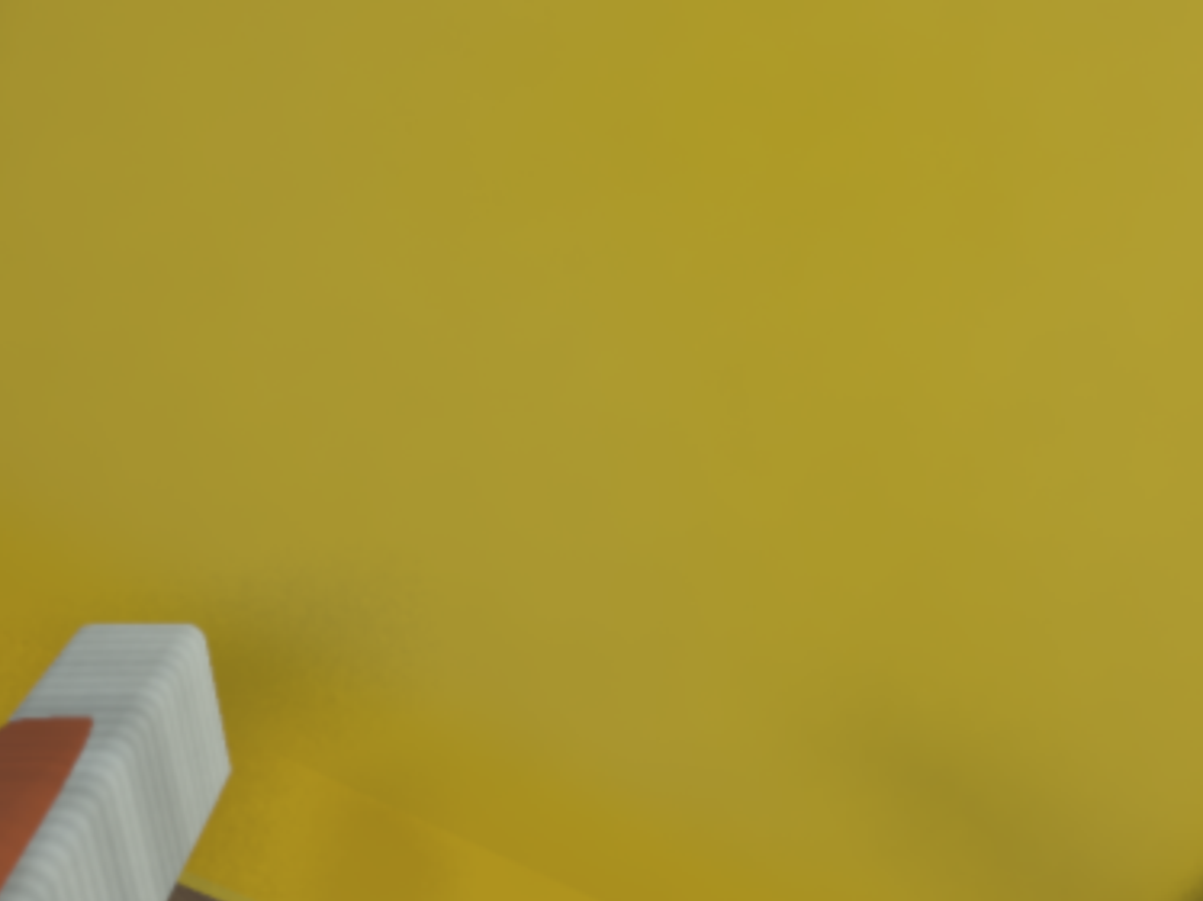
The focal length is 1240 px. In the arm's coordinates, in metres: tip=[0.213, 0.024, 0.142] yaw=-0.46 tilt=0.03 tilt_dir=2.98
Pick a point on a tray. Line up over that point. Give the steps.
Tray: pixel (718, 281)
Where the gripper would land: (772, 366)
Offset right in the picture ≈ -0.007 m
Offset up in the picture ≈ 0.012 m
Picture right, in the arm's axes = (cos(yaw), sin(yaw)) = (cos(-0.46), sin(-0.46)) = (0.896, -0.444)
Picture up, in the arm's axes = (-sin(yaw), cos(yaw)) = (0.444, 0.896)
Move = offset right × picture right + offset up × picture up = -0.007 × (0.896, -0.444) + 0.012 × (0.444, 0.896) = (-0.001, 0.014) m
Goal = tip + move = (0.213, 0.024) + (-0.001, 0.014) = (0.212, 0.038) m
Length of the move = √((-0.001)² + 0.014²) = 0.014 m
Already lined up (within 0.02 m)? 0.014 < 0.02, so yes
